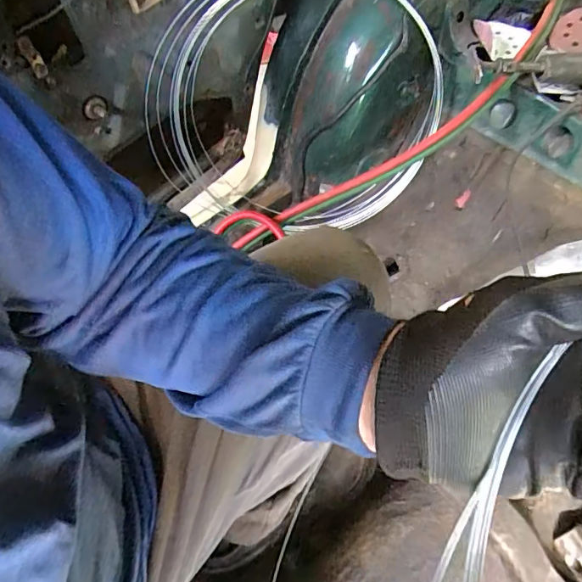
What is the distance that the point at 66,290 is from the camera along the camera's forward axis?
0.32 m

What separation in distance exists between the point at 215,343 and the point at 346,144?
67.2 cm

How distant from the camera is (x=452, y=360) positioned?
20.5 centimetres

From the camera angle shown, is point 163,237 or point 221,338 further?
point 163,237

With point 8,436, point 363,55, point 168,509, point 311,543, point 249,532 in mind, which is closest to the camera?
point 8,436

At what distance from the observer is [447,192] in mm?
893

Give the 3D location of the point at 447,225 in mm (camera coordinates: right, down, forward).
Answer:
(295, -126, 891)

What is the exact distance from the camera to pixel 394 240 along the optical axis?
92.9 centimetres

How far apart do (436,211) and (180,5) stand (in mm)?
576

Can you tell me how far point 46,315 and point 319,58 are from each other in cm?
75.0

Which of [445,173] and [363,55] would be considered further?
[445,173]

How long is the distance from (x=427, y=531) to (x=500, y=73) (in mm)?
647

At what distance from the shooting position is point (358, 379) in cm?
24.7

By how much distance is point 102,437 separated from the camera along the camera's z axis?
0.39 m

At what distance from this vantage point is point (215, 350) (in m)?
0.30

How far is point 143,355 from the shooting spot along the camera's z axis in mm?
329

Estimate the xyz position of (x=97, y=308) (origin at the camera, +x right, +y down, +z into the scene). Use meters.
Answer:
(-0.130, 0.010, 0.334)

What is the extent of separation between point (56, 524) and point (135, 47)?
2.083 ft

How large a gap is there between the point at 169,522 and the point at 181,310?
0.616ft

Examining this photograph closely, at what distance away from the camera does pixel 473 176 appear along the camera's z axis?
85.4 cm

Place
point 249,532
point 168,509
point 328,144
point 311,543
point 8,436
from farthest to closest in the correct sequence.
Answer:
point 328,144 > point 311,543 > point 249,532 > point 168,509 > point 8,436

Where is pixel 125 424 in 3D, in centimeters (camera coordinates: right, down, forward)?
(-13.3, 10.5, 41.3)

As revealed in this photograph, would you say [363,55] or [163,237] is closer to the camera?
[163,237]
